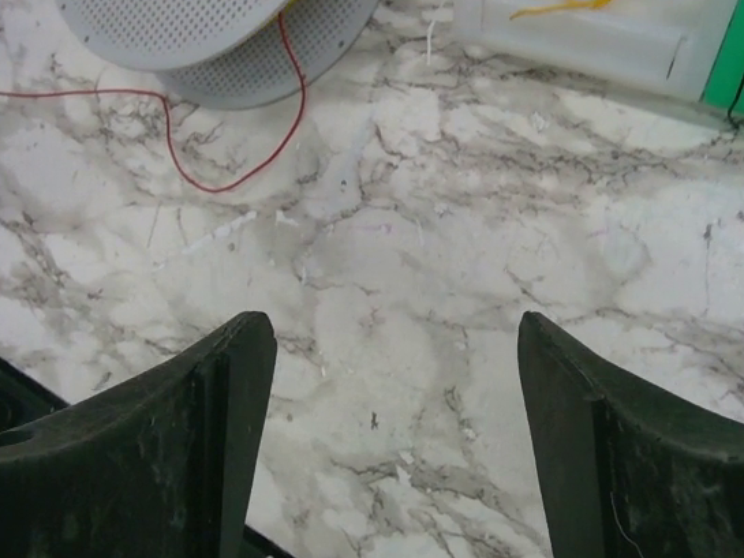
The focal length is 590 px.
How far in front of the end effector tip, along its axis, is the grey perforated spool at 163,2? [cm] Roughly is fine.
22
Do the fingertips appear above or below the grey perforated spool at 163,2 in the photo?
Below
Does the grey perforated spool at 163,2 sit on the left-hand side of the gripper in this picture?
Yes
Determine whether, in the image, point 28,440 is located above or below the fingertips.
Below
